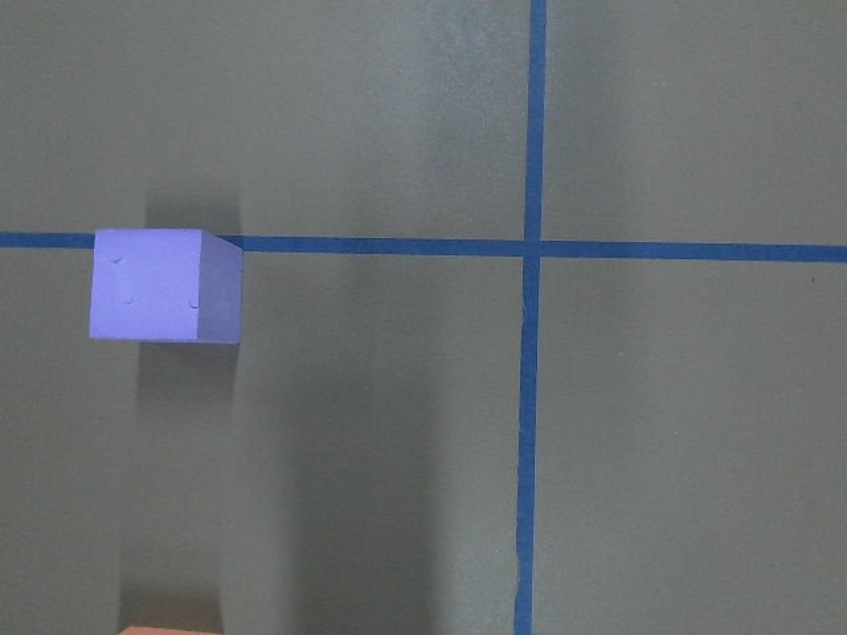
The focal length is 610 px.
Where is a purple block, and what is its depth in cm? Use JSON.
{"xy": [166, 285], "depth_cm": 33.0}
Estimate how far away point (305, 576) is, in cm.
36.9
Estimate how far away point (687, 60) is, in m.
0.376
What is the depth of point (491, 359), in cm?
37.1
